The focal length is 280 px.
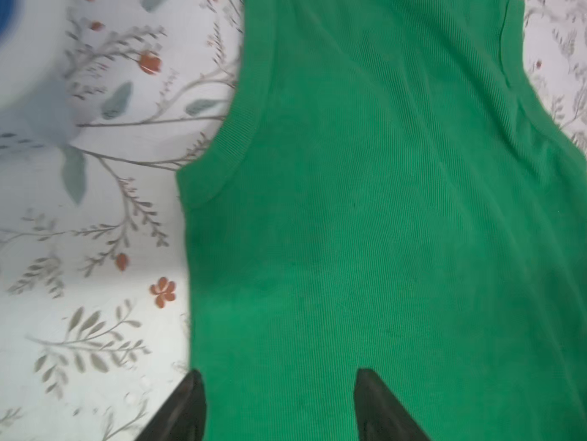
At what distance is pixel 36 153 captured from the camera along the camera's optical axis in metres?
0.178

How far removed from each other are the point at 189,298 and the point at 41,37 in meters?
0.139

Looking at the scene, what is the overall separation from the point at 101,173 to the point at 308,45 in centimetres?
17.8

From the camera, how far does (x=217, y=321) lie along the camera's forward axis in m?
0.184

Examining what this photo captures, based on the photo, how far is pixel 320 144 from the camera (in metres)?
0.219

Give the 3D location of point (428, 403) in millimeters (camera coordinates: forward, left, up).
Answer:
(206, -97, -124)

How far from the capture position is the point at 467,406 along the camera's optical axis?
0.700ft

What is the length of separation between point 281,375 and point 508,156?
0.257m

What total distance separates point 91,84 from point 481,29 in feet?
1.073

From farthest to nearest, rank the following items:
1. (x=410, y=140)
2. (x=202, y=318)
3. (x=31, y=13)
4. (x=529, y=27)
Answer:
1. (x=529, y=27)
2. (x=410, y=140)
3. (x=202, y=318)
4. (x=31, y=13)

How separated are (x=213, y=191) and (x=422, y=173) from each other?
6.56 inches

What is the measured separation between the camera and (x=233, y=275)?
19.1 cm

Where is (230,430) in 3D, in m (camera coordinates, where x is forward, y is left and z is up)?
(0.173, 0.039, -0.122)

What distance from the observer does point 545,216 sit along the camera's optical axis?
25.7cm

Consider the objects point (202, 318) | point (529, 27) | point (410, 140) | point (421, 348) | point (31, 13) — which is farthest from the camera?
point (529, 27)

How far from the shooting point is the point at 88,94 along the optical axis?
0.628 feet

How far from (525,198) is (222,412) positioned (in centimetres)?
29.1

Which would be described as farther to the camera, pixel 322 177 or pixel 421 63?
pixel 421 63

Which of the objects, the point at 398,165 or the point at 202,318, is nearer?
the point at 202,318

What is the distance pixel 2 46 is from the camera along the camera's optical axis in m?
0.092

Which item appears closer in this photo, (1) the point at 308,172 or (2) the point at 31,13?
(2) the point at 31,13

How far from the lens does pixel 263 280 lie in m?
0.194

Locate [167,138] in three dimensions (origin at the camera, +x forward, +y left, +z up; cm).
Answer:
(19.8, 8.9, 5.4)
